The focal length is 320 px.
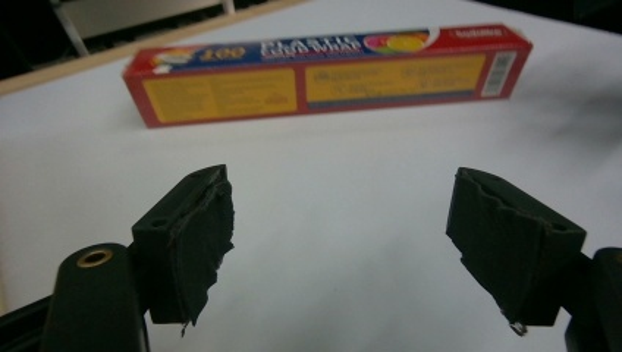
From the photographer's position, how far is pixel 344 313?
16.9cm

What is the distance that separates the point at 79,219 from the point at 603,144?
0.40 m

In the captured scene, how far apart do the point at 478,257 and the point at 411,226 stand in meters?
0.12

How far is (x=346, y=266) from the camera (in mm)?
188

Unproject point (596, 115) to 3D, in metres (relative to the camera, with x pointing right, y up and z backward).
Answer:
(0.257, 0.055, -0.285)

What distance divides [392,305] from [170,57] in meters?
0.26

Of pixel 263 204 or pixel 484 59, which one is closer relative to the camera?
pixel 263 204

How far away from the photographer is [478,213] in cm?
8.4

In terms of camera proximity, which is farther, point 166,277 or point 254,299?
point 254,299

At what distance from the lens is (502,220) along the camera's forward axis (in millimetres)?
75

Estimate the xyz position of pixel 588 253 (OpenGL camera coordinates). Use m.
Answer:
(0.165, -0.046, -0.188)

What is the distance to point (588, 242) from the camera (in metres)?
0.19

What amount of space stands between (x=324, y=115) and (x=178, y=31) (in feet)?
1.01

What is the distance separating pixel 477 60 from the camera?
272mm

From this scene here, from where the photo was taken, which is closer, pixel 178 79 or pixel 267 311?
pixel 267 311

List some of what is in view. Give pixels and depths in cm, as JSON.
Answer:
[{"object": "box", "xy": [323, 72], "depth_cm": 26.6}]

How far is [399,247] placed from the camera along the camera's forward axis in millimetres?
196

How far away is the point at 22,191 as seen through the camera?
0.24 m
